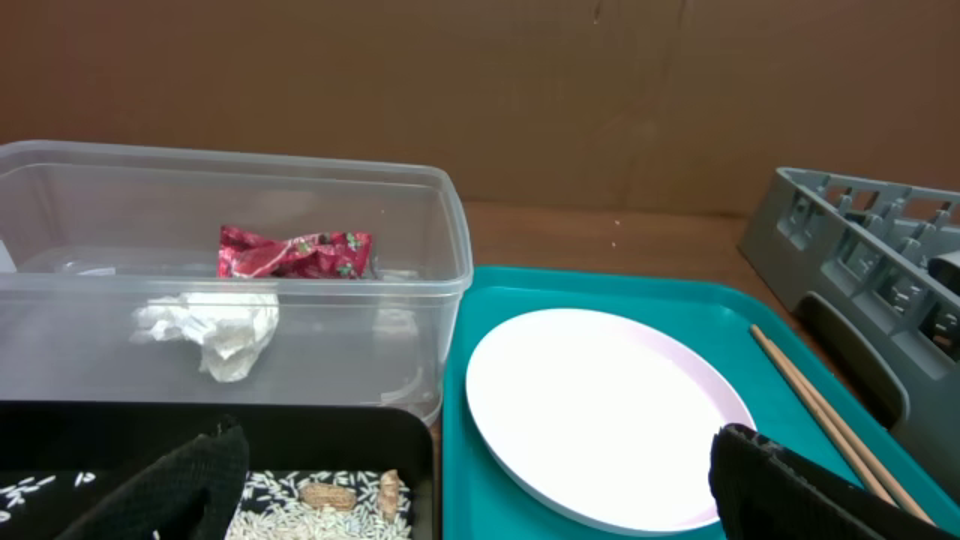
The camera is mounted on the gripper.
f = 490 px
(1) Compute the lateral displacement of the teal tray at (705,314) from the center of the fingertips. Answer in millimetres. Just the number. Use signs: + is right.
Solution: 212
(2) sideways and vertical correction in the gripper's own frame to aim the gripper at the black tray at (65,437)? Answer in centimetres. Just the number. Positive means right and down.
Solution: -20.5, 10.7
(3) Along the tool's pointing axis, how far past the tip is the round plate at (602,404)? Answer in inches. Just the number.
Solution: 7.4
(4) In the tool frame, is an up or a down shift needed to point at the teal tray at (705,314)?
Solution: down
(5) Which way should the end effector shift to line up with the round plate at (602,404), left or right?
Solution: right
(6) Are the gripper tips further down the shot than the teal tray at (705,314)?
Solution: yes
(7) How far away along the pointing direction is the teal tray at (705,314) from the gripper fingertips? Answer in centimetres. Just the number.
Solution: 32.2
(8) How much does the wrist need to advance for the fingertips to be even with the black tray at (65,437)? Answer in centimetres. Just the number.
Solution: 10.7
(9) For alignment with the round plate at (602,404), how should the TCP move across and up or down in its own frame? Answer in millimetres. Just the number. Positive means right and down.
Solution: 83, 154
